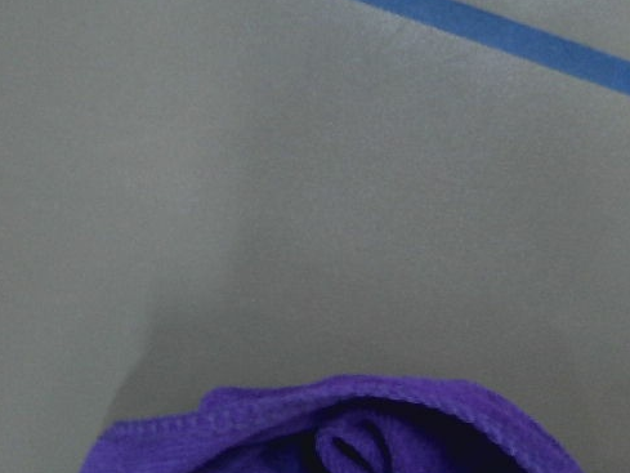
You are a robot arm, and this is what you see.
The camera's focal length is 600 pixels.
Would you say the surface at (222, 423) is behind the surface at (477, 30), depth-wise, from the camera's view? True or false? false
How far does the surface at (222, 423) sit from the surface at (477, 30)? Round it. Close to 14 cm.
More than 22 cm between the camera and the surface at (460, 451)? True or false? false
